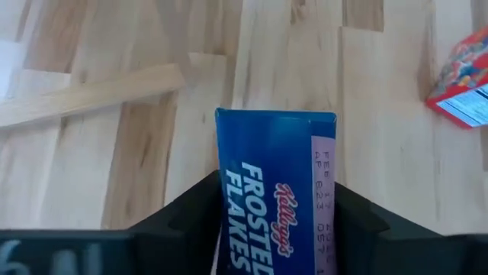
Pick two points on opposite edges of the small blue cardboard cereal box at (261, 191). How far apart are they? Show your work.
Real size ≈ 3.4 cm
Opposite edges: (223, 191), (333, 191)
Size in pixels = 333 − 223 = 110 px
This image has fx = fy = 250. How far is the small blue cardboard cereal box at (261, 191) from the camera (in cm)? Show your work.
Depth = focal length × real size ÷ size in pixels = 250 × 3.4 ÷ 110 = 7.7 cm
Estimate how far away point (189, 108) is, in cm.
19.9
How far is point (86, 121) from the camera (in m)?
0.19
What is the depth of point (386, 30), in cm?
22.3
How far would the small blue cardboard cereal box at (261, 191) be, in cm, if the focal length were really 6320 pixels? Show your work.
Depth = focal length × real size ÷ size in pixels = 6320 × 3.4 ÷ 110 = 195.3 cm
